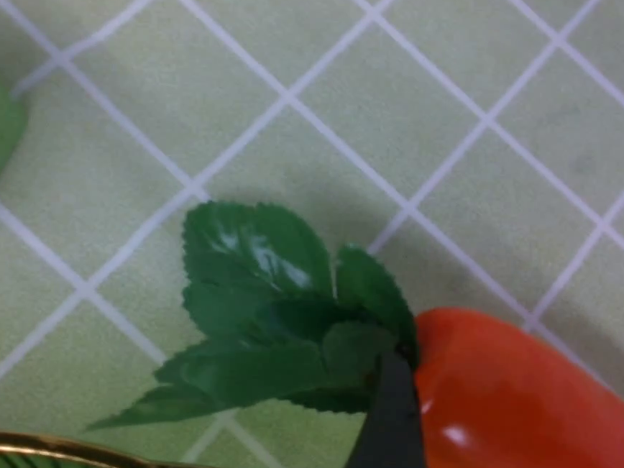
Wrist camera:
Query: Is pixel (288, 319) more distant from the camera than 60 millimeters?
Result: Yes.
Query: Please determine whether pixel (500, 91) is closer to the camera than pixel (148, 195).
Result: No.
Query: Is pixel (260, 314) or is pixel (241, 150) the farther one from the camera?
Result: Pixel (241, 150).
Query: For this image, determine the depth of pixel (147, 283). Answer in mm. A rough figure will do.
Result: 171 millimeters.
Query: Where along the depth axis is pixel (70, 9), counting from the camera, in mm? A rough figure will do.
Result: 188 millimeters.
